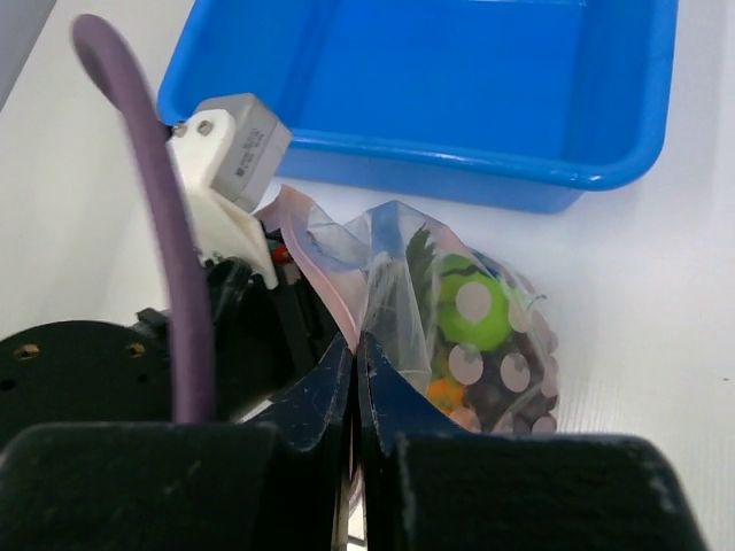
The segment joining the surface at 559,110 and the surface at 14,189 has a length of 65 centimeters.
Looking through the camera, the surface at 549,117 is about 44 centimeters away.
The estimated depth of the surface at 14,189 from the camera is 56 centimeters.
